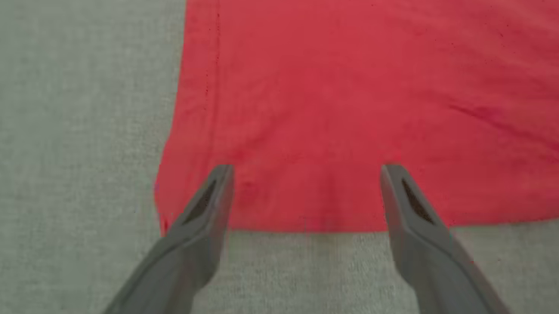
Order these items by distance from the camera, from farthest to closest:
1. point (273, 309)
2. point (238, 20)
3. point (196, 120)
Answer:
point (238, 20), point (196, 120), point (273, 309)

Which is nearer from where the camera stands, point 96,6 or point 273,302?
point 273,302

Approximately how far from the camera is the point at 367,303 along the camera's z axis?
0.486ft

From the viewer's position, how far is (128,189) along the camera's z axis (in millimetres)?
162

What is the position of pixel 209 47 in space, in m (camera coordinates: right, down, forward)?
(-0.036, -0.057, 0.192)

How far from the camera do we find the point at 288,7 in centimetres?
20.7

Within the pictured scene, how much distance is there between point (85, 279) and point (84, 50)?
115 millimetres

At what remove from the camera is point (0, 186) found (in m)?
0.163

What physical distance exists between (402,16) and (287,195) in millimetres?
126

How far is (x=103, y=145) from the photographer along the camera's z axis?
17.0 cm

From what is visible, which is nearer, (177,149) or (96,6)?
(177,149)

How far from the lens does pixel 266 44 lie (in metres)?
0.193

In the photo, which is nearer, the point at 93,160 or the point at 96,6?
the point at 93,160

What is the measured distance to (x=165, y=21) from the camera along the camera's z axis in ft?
0.665

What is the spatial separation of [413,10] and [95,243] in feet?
0.660

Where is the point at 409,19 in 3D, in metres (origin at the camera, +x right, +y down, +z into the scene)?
(0.074, -0.079, 0.203)

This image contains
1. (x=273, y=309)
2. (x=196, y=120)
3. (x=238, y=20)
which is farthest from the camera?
(x=238, y=20)

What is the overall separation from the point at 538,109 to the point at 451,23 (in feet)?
0.220

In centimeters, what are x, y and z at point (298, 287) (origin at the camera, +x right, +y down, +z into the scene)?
(0.8, 5.2, 15.0)

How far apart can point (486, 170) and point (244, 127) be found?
0.113m

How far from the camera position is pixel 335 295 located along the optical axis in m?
0.149

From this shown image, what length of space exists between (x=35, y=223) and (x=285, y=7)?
0.528 feet

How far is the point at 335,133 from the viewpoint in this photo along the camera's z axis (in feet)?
0.560
